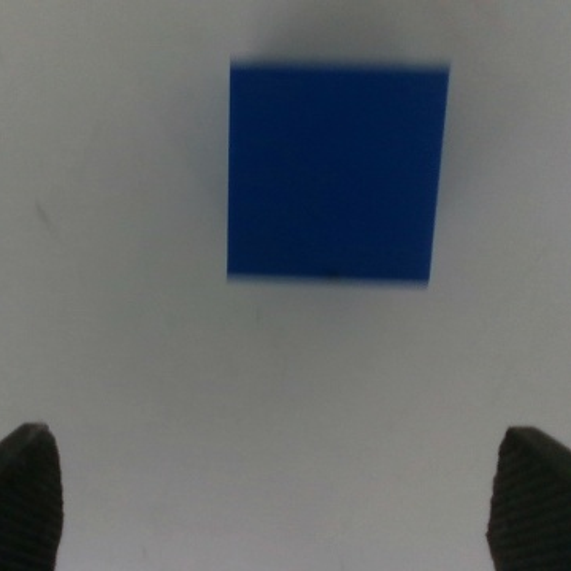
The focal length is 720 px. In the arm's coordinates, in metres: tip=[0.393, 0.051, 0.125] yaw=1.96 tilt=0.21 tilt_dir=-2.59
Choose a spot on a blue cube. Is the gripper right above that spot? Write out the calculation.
Blue cube: pixel (335, 124)
Spot straight below the gripper: (269, 338)
Error right in the image: about 0.016 m
Error up in the image: about 0.063 m
Image right, in the arm's axes = (cos(yaw), sin(yaw)) = (cos(1.96), sin(1.96)) = (-0.379, 0.925)
Image up, in the arm's axes = (-sin(yaw), cos(yaw)) = (-0.925, -0.379)
Move = error right * image right + error up * image up = 0.016 * (-0.379, 0.925) + 0.063 * (-0.925, -0.379) = (-0.064, -0.009) m
Target = tip + move = (0.393, 0.051) + (-0.064, -0.009) = (0.329, 0.042) m
Distance to move = sqrt((-0.064)^2 + (-0.009)^2) = 0.065 m
Lined up (within 0.02 m)? 0.065 >= 0.02, so no
